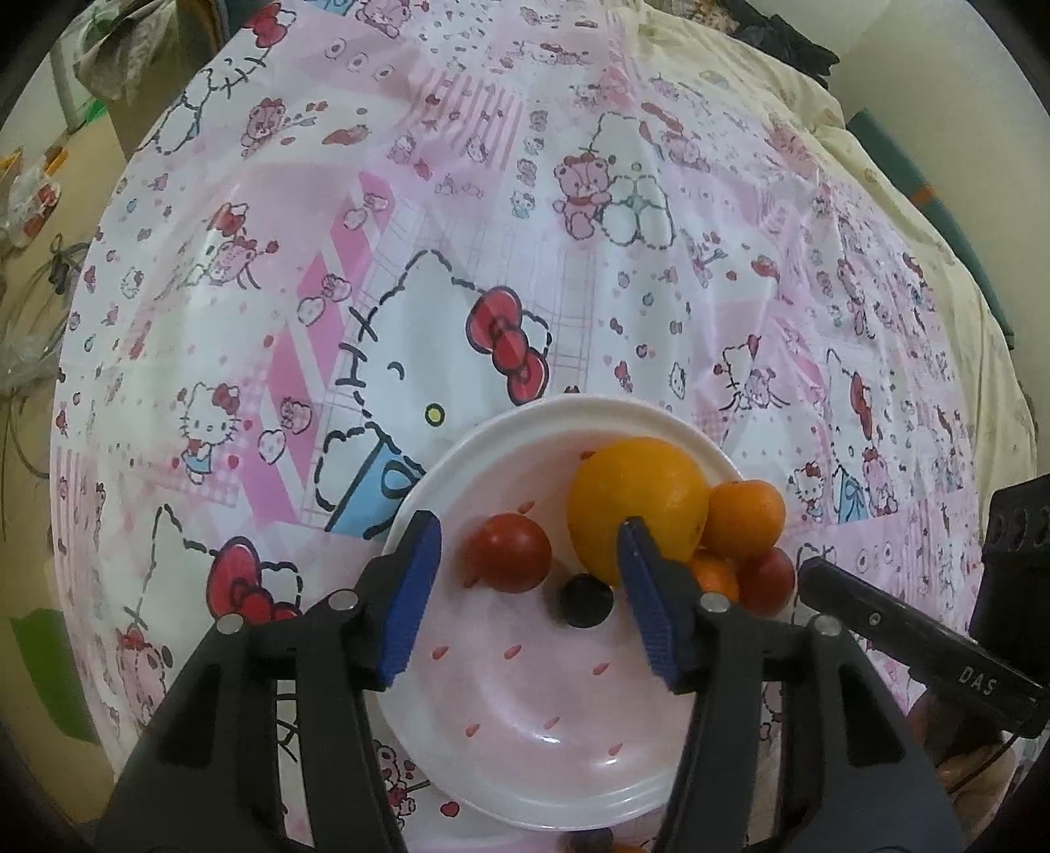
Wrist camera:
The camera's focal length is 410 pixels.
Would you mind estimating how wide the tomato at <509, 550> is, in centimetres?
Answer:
4 cm
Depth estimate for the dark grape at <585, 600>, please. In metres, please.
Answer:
0.15 m
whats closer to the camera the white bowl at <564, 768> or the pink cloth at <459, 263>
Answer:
the white bowl
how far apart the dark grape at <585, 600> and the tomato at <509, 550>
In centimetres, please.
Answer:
4 cm
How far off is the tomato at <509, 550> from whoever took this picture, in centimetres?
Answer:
14 cm
